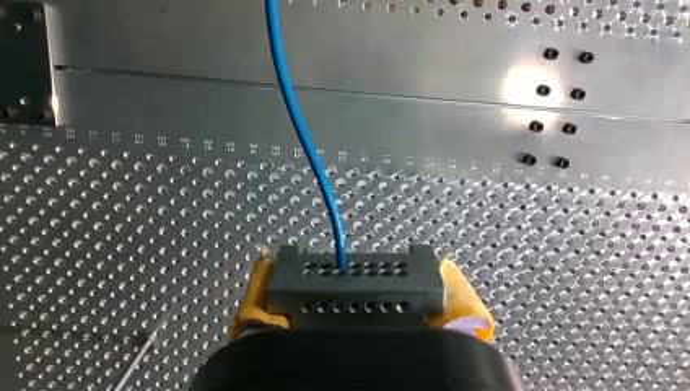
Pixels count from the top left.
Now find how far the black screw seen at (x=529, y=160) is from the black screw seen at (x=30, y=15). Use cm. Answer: 43.8 cm
